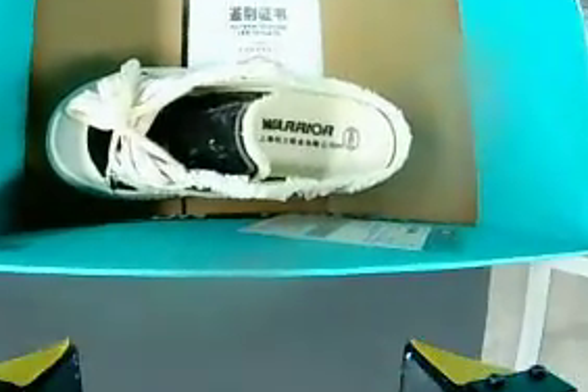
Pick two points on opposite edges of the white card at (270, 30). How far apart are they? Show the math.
Physical size ≈ 11.0 cm
Edge pixels: (188, 30), (320, 30)
Apparent size = 320 − 188 = 132 px
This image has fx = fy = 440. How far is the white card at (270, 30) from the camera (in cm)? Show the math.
Distance from the camera = focal length × physical size ÷ apparent size = 440 × 11.0 ÷ 132 = 36.7 cm
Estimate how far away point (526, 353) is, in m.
1.040
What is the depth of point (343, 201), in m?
0.346
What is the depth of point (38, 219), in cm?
33.9
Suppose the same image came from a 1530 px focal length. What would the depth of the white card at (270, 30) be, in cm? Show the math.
Distance from the camera = focal length × physical size ÷ apparent size = 1530 × 11.0 ÷ 132 = 127.5 cm
